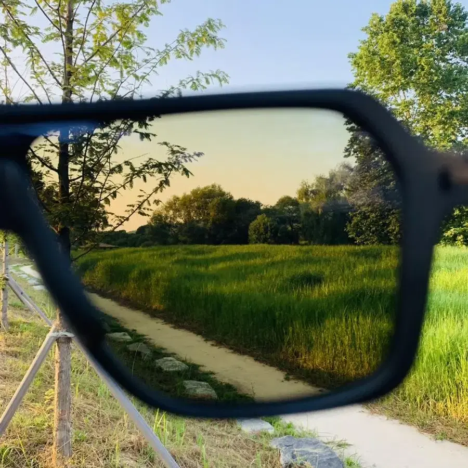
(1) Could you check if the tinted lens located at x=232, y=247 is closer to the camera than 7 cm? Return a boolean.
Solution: False
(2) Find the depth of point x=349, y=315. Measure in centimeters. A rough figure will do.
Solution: 11 cm
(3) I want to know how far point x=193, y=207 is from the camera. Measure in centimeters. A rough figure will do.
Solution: 10 cm
